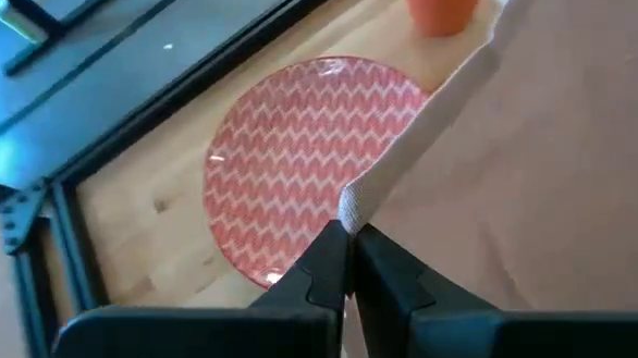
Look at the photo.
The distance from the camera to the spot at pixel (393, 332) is 6.8cm.
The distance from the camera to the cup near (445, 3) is 28.3cm.
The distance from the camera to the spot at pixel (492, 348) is 3.8cm.
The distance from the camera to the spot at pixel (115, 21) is 172.9cm.
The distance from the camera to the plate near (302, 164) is 32.2cm.
